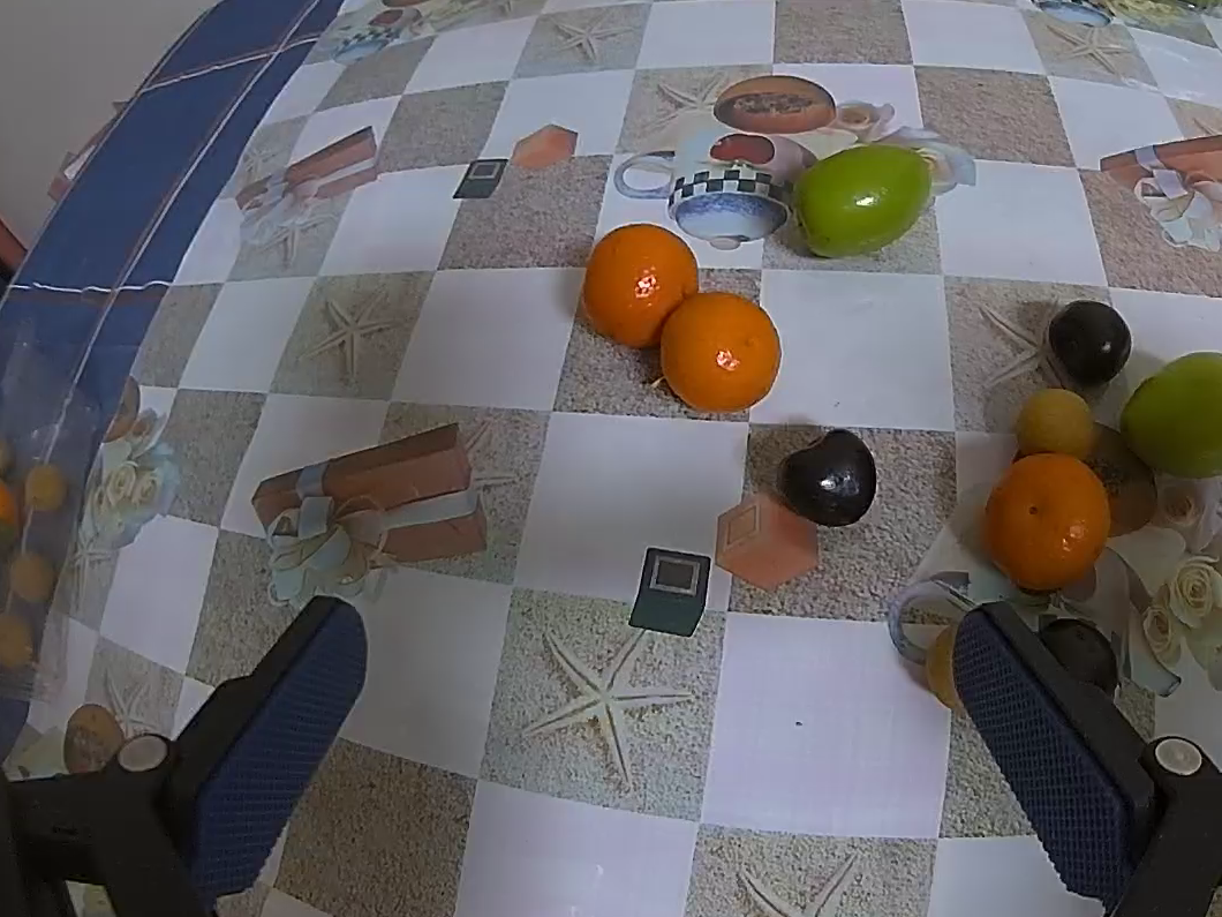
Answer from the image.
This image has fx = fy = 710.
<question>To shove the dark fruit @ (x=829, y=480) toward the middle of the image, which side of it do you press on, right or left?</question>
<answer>right</answer>
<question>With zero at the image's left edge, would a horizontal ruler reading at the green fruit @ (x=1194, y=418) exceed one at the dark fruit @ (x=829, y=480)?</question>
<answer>yes</answer>
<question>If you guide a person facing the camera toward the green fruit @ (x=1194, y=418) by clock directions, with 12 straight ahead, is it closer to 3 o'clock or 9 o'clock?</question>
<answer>9 o'clock</answer>
